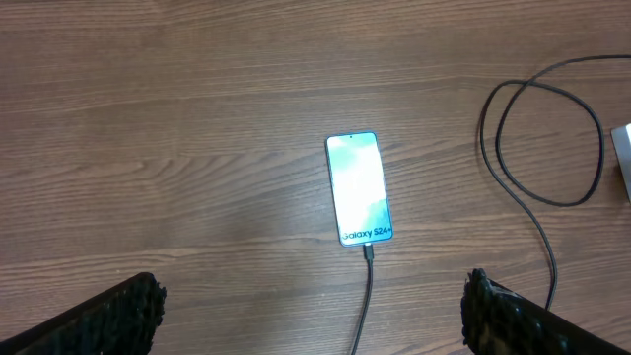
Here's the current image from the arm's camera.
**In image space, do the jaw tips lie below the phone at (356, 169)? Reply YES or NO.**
YES.

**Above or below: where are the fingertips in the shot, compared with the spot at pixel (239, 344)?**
In the shot, the fingertips are above the spot at pixel (239, 344).

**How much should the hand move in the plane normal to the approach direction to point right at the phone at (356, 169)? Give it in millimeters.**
It's 57 millimeters right and 119 millimeters down.

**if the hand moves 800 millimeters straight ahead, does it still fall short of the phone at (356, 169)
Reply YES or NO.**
NO

